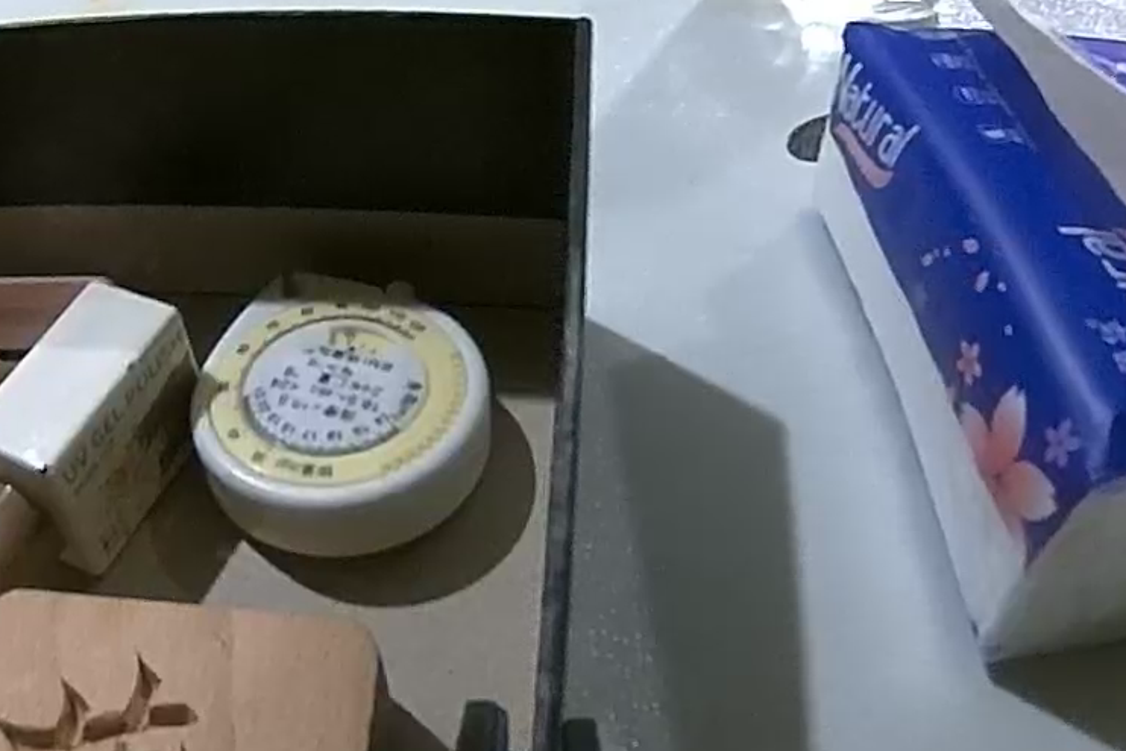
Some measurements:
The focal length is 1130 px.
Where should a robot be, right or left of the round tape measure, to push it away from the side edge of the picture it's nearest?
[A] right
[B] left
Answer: [B] left
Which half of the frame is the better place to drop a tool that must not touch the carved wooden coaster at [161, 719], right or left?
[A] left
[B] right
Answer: [B] right
